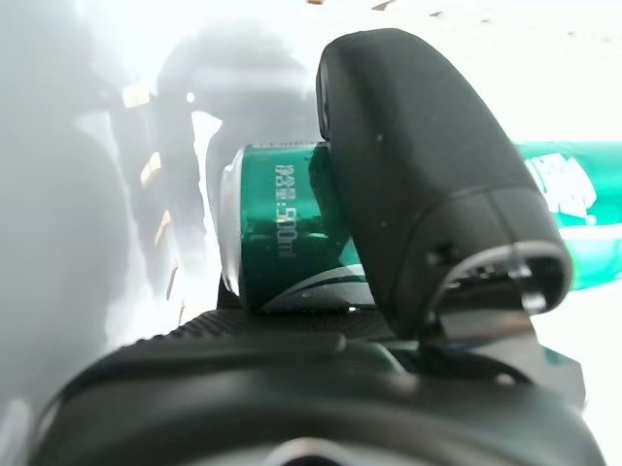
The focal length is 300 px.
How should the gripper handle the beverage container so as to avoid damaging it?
It should close around the sides with gentle, even pressure so that the thin wall is not dented.
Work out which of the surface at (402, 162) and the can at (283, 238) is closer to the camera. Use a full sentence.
Of the surface at (402, 162) and the can at (283, 238), the one in front from the camera's view is the surface at (402, 162).
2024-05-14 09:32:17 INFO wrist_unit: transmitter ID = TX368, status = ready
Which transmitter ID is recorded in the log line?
The recorded transmitter ID is TX368.
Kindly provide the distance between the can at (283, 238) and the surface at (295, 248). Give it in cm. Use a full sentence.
Between the can at (283, 238) and the surface at (295, 248), the distance is 0.4 cm.
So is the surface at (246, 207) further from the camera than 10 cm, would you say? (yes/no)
No.
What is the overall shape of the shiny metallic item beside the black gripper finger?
Cylindrical, with a rimmed end
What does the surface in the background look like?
The background is a pale, glossy white and grey surface with bright reflections.
